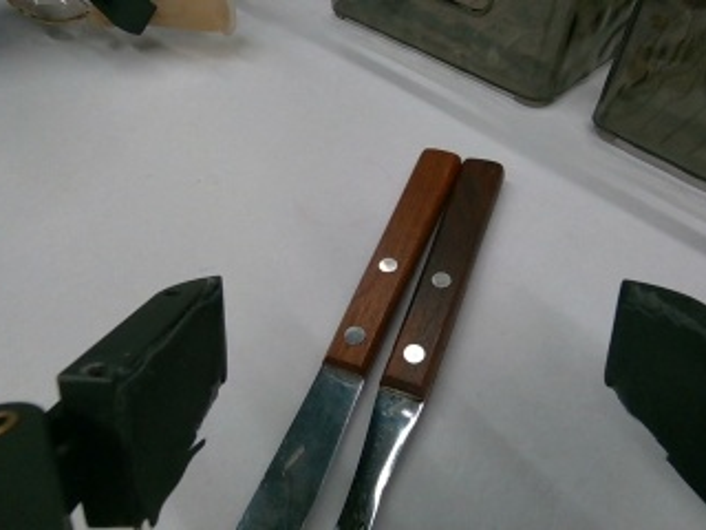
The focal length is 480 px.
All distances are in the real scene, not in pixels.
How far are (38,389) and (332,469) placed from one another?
91 millimetres

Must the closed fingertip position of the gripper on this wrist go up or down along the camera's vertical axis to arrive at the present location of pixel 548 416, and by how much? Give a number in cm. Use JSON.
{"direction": "down", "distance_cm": 3.4}

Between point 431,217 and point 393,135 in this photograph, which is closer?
point 431,217

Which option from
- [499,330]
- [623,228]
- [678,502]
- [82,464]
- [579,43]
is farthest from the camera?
[579,43]

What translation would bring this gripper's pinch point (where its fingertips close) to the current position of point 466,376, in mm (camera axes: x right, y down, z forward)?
(20, 25, 23)

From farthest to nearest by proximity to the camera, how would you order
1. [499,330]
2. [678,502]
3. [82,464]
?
[499,330] > [678,502] > [82,464]

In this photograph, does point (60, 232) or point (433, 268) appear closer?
point (433, 268)

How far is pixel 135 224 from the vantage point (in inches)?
7.26

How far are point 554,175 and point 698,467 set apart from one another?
0.14 meters

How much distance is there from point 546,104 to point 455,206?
88mm

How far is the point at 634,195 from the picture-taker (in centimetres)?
17.5

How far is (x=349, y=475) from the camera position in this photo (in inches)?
4.73

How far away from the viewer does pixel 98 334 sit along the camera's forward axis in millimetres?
154

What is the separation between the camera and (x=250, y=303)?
0.515 ft

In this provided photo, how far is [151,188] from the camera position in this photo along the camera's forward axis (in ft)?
0.65

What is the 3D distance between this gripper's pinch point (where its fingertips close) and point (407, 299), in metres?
0.04

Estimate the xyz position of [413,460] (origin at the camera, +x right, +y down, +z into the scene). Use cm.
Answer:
(1.6, 5.0, 12.2)

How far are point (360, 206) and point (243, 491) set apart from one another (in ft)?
0.34

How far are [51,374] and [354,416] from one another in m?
0.09

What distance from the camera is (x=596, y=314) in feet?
0.47

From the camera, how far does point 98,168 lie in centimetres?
20.8

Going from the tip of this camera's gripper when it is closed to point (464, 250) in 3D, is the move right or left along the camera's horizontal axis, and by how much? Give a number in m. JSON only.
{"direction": "right", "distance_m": 0.023}

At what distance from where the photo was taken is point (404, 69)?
0.788 ft

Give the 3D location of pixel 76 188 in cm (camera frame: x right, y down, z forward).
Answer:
(-11.4, -3.1, 20.0)

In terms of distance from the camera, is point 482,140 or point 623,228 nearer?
point 623,228

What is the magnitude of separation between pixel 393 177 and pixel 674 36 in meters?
0.11

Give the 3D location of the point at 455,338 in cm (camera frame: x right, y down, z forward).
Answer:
(3.1, 2.2, 14.4)
